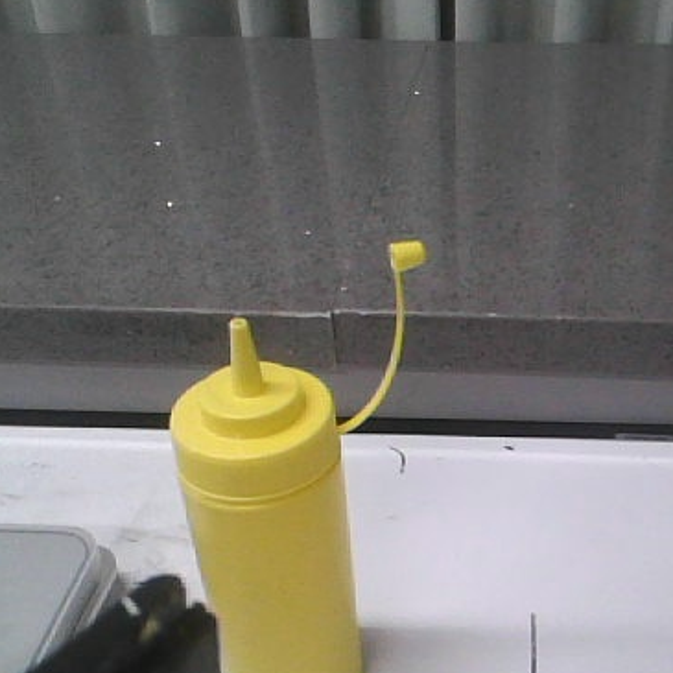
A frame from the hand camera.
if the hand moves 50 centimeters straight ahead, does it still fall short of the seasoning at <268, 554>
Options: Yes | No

No

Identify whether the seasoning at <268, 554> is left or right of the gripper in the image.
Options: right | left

left

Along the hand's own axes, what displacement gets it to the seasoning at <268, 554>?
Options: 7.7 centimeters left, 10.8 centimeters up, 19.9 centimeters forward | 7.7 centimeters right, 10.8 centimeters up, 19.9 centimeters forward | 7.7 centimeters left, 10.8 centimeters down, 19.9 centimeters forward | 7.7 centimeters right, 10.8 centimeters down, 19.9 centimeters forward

7.7 centimeters left, 10.8 centimeters down, 19.9 centimeters forward

